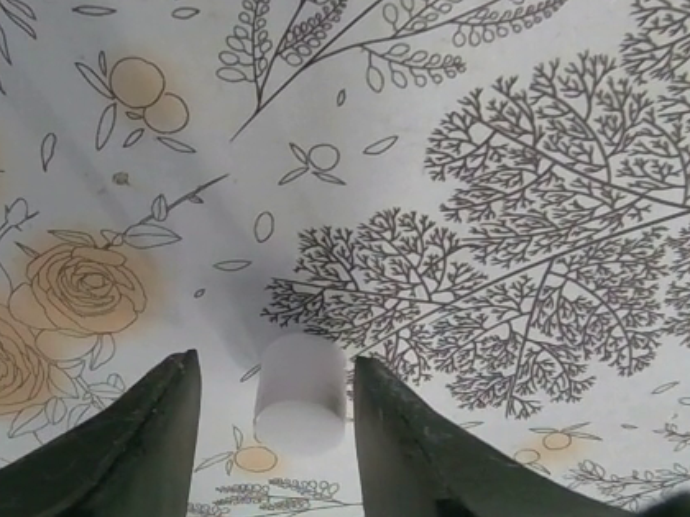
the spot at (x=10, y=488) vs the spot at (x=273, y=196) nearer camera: spot at (x=10, y=488)
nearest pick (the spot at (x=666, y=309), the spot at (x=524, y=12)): spot at (x=524, y=12)
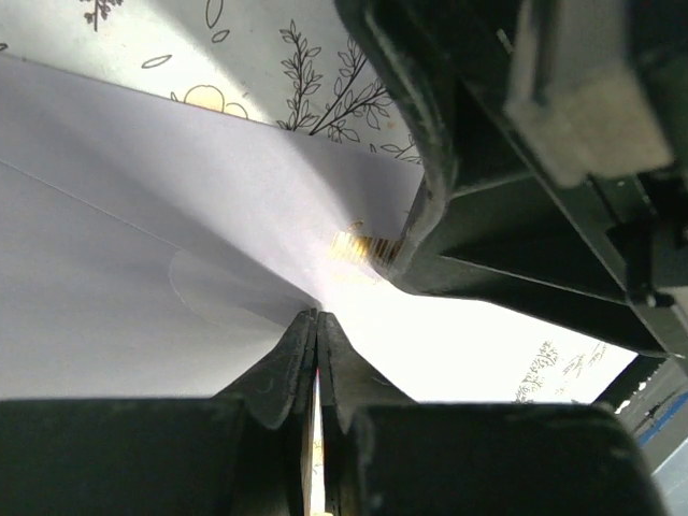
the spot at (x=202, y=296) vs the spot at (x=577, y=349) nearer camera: spot at (x=202, y=296)
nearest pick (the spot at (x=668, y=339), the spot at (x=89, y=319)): spot at (x=668, y=339)
